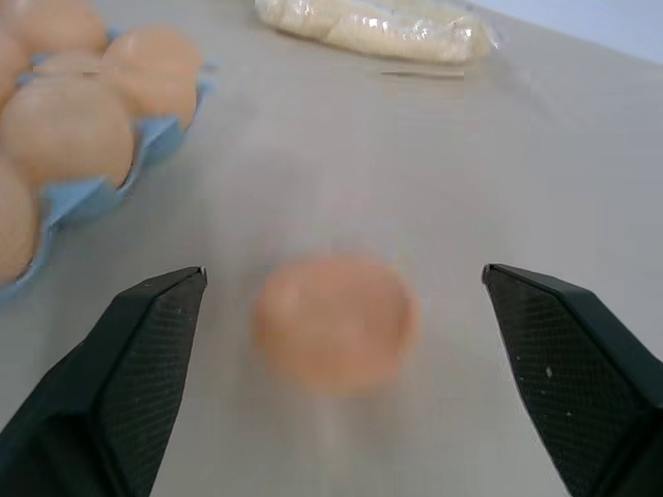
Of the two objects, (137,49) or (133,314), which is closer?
(133,314)

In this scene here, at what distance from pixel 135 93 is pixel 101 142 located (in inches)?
1.45

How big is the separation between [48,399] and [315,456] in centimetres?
7.8

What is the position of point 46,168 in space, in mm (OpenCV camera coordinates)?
(-96, -27, 140)

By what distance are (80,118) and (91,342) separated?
0.371 feet

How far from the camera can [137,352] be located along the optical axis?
65 mm

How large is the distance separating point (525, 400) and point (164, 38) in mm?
199

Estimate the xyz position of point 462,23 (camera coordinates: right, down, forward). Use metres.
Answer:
(0.106, -0.173, 0.313)

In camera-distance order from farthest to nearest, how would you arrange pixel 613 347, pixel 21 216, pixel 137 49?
1. pixel 137 49
2. pixel 21 216
3. pixel 613 347

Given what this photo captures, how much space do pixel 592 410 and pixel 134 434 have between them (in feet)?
0.237

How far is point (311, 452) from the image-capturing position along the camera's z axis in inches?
4.49

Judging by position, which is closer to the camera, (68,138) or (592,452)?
(592,452)

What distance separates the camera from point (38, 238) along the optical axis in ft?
0.456

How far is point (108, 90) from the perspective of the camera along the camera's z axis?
0.159 m

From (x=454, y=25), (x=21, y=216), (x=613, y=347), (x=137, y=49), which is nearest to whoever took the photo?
(x=613, y=347)

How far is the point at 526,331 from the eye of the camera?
83mm

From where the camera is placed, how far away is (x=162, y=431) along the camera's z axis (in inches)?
2.89

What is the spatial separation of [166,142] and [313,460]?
0.493 ft

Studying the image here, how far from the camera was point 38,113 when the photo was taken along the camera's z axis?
138mm

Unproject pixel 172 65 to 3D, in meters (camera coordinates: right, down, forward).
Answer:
(-0.069, -0.082, 0.183)

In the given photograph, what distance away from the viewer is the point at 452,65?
37.0 centimetres

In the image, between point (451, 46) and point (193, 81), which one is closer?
point (193, 81)

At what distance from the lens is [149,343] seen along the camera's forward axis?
0.069 m
